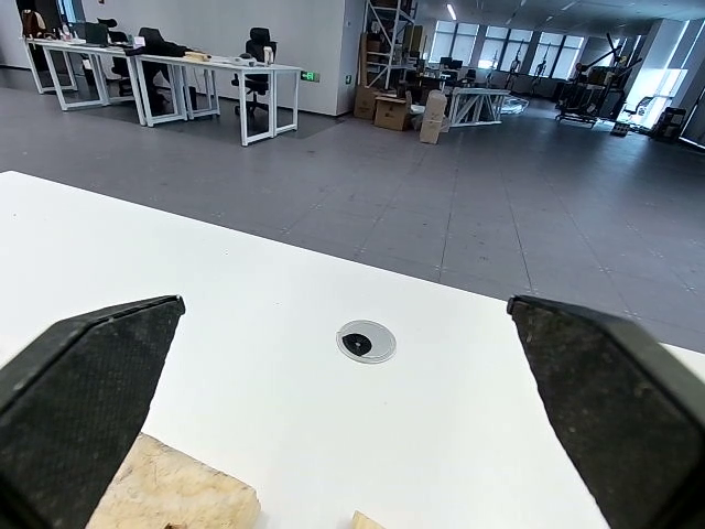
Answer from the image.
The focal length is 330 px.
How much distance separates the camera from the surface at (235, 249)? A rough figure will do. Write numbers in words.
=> four hundred thirty-one millimetres
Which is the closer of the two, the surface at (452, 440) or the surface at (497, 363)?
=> the surface at (452, 440)
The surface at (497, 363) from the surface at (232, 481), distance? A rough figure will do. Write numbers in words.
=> two hundred forty-two millimetres
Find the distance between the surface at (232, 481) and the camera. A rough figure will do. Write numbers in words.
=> one hundred eighty-five millimetres
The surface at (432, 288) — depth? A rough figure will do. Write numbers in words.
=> four hundred two millimetres
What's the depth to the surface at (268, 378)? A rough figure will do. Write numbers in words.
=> two hundred seventy-four millimetres
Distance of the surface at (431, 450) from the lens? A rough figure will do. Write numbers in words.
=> two hundred thirty-nine millimetres
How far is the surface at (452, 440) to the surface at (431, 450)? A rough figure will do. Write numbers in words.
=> nineteen millimetres
